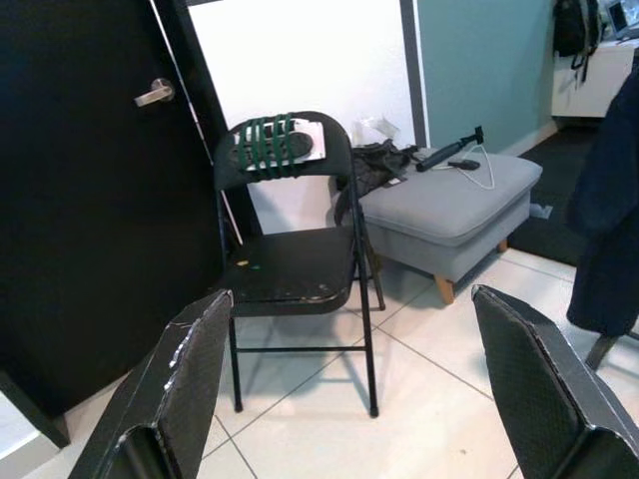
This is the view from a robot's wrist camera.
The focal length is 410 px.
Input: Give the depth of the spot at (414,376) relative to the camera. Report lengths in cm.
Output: Roughly 109.1 centimetres
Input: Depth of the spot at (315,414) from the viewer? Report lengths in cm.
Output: Roughly 105.7 centimetres
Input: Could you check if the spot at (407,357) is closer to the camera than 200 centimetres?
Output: Yep
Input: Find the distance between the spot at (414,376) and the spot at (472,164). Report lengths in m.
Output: Roughly 0.701 metres
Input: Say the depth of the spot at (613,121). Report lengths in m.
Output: Roughly 0.657 metres
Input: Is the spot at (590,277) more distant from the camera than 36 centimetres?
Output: Yep
